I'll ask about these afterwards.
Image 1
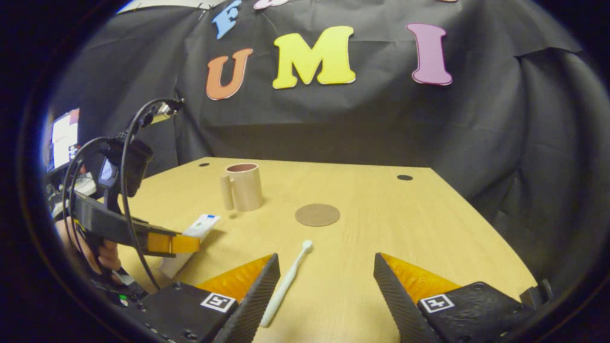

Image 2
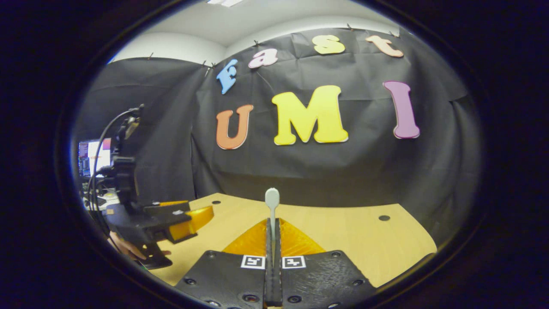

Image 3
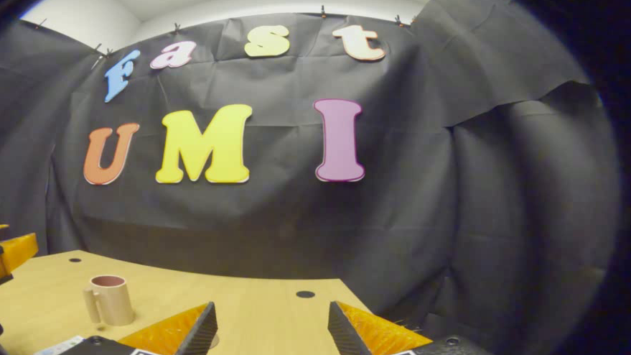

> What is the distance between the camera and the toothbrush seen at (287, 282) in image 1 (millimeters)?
213
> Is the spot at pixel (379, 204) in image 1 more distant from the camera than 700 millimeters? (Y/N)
N
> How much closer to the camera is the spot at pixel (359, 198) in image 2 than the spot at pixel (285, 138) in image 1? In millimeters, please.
298
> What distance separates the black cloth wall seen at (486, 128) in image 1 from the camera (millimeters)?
460
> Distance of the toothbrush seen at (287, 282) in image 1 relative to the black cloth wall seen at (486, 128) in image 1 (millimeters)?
805
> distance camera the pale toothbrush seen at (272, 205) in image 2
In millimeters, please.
136
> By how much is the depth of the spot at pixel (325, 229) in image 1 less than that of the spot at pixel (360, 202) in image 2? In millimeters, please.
184
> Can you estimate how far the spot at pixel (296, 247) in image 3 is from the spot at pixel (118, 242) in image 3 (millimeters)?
716
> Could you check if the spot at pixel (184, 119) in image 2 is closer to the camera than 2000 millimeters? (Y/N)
Y
